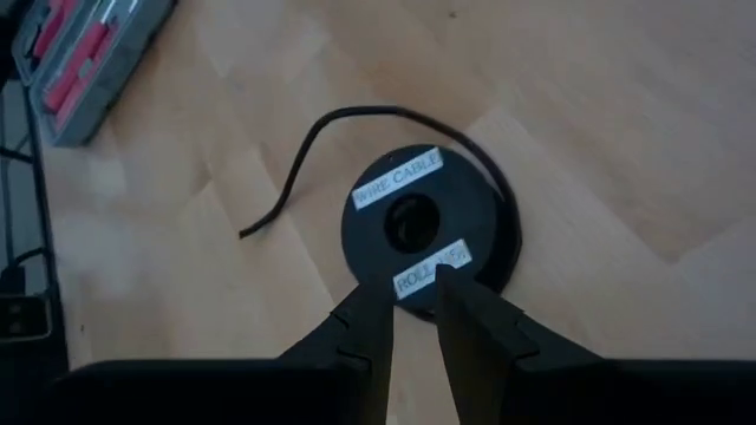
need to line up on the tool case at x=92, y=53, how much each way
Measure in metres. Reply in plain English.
Needs 0.300 meters left and 0.073 meters up to point at the tool case at x=92, y=53.
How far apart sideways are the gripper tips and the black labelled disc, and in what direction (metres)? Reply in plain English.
Estimate: 0.009 meters right.
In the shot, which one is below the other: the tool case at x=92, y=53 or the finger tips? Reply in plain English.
In the shot, the finger tips are below the tool case at x=92, y=53.
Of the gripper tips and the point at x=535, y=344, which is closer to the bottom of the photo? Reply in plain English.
The point at x=535, y=344 is nearer the bottom of the photo than the gripper tips.
